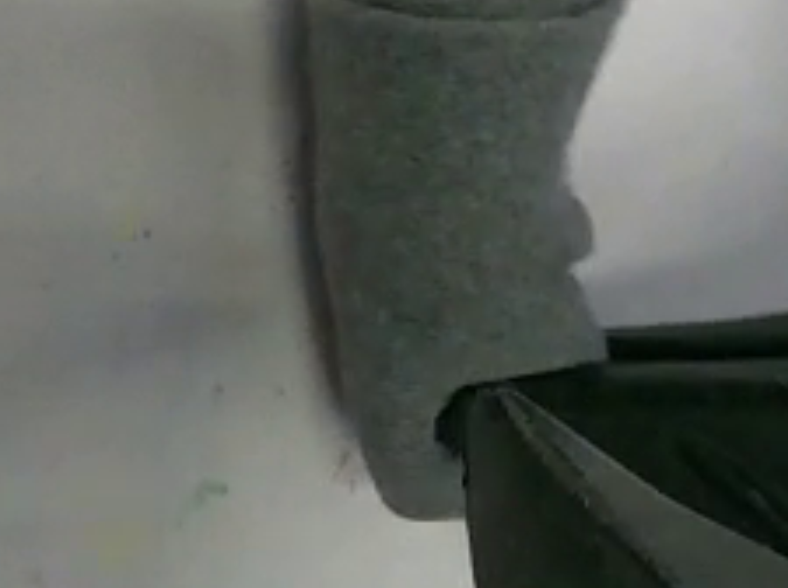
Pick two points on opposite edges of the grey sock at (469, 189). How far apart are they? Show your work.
Real size ≈ 3.9 cm
Endpoints: (311, 180), (570, 195)
Apparent size = sqrt((570 - 311)^2 + (195 - 180)^2) = 259 px
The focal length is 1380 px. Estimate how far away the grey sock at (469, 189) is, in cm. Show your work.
Distance from the camera = focal length * real size / apparent size = 1380 * 3.9 / 259 = 20.8 cm
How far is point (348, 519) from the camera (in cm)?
25.0
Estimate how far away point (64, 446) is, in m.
0.212
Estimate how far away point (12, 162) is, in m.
0.195
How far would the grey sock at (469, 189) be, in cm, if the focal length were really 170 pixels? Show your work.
Distance from the camera = focal length * real size / apparent size = 170 * 3.9 / 259 = 2.6 cm
